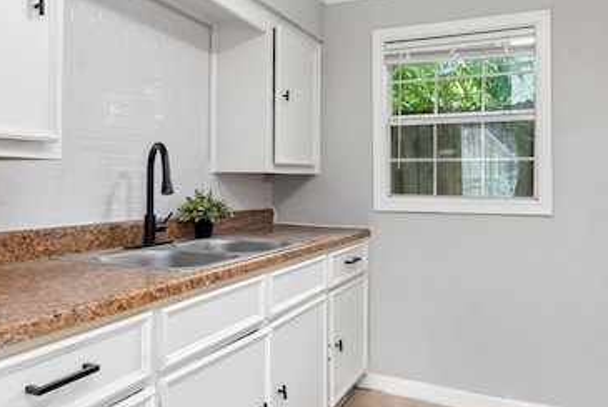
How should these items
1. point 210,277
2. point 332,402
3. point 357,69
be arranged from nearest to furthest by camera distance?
point 210,277, point 332,402, point 357,69

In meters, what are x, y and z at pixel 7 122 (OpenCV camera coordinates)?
(-0.72, -0.20, 1.27)

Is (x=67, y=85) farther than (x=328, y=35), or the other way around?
(x=328, y=35)

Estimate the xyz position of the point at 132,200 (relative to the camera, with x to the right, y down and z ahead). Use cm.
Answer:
(-69, -1, 214)

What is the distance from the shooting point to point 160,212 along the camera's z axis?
7.63 ft

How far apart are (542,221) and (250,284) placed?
1.68 metres

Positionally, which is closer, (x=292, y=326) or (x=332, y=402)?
(x=292, y=326)

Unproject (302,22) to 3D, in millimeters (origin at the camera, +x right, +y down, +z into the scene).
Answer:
(-10, -997, 2843)

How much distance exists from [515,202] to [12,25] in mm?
2385

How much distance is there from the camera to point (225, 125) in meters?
2.66

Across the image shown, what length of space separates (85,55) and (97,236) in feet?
2.15

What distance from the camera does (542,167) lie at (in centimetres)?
270

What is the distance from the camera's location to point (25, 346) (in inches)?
40.2

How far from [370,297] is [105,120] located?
70.6 inches

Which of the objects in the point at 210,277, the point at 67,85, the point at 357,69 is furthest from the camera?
the point at 357,69

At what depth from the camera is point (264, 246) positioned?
2.34 metres

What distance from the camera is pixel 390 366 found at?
3063 mm

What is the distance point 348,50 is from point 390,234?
1108 millimetres

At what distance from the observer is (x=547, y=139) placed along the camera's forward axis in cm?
268

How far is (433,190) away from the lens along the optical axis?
298 centimetres

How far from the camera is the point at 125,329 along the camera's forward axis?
49.8 inches

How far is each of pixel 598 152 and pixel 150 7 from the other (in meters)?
2.21

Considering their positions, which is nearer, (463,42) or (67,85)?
(67,85)
